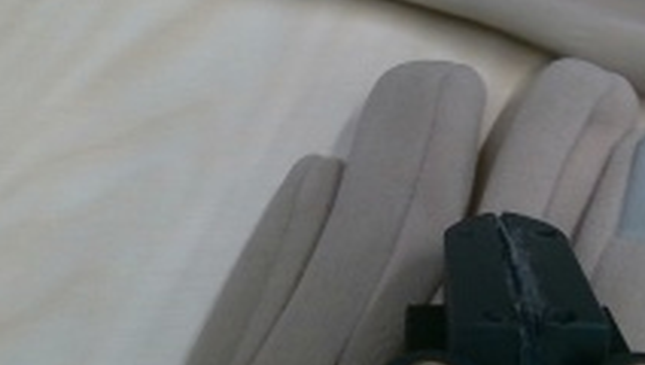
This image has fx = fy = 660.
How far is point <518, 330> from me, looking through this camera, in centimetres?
Approx. 7.4 cm
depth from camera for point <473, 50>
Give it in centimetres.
Approx. 14.2 cm
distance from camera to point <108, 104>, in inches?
Approx. 5.8 in
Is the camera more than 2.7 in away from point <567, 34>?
Yes
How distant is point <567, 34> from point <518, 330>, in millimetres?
Approx. 72 mm
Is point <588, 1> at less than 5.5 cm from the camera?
No
